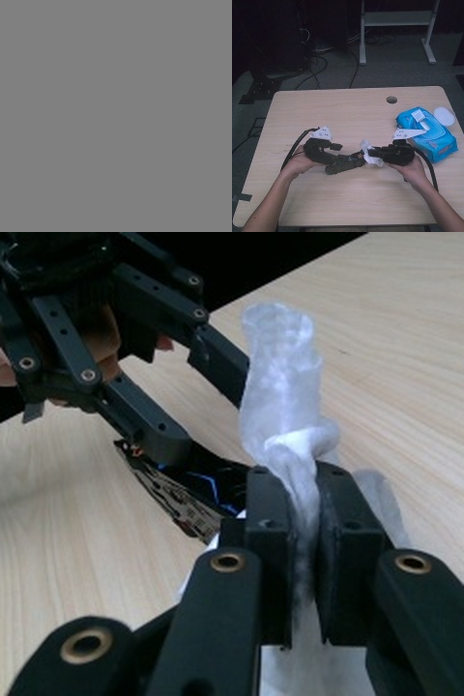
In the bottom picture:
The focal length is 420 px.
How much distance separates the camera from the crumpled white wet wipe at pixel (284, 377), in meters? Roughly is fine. 0.10 m.
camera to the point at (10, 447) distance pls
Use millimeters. 415 mm.
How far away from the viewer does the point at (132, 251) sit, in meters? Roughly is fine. 0.20 m.
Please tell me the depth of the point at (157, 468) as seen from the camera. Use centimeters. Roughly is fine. 19 cm.
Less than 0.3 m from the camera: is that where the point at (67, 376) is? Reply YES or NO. YES.
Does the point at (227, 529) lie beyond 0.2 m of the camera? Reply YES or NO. NO.
